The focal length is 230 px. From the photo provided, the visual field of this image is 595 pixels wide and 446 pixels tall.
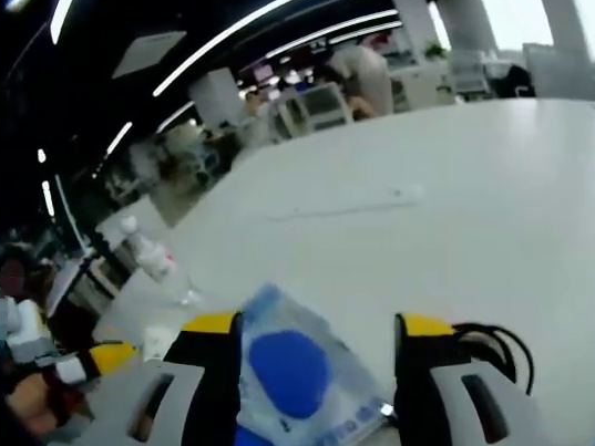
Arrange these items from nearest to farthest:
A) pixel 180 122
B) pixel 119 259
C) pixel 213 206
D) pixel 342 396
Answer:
pixel 342 396 < pixel 213 206 < pixel 119 259 < pixel 180 122

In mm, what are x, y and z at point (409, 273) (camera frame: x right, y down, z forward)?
(129, 61, 247)

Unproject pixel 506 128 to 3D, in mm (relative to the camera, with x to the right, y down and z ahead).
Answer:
(533, -236, 382)

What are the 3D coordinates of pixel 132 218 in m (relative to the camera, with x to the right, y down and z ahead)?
(-0.270, -0.004, 0.313)

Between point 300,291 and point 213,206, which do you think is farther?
point 213,206

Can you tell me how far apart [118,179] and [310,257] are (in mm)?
5659

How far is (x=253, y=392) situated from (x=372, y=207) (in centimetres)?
32.7

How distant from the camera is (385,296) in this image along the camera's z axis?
24.1 cm

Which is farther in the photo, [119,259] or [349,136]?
[119,259]

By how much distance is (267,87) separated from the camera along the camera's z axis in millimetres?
3211

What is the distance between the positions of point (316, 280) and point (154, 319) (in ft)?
1.097

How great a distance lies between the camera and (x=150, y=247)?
325 mm

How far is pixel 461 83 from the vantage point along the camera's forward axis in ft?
6.409

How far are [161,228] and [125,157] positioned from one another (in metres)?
3.841

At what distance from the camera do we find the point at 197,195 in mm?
4132

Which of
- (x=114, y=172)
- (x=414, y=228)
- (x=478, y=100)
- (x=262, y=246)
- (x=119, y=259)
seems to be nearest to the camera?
(x=414, y=228)

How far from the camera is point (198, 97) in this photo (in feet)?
15.304

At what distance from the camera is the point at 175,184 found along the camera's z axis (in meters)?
4.503

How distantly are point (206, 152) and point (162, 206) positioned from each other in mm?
1750

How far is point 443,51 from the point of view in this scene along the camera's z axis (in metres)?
2.051

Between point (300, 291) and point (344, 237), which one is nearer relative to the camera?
point (300, 291)

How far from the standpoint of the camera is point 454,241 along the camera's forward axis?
247 millimetres

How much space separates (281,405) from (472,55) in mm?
3395
